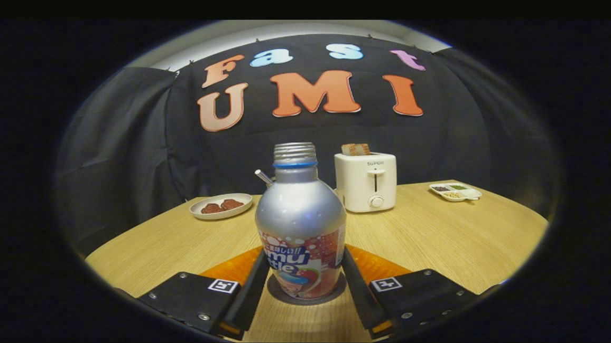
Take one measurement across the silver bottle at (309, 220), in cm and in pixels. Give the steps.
True size ~ 6.0 cm
Edge pixels: (256, 220), (345, 220)
Size in the image = 345 - 256 = 89 px
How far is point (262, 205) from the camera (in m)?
0.113
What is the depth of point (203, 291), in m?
0.064
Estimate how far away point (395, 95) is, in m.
0.576
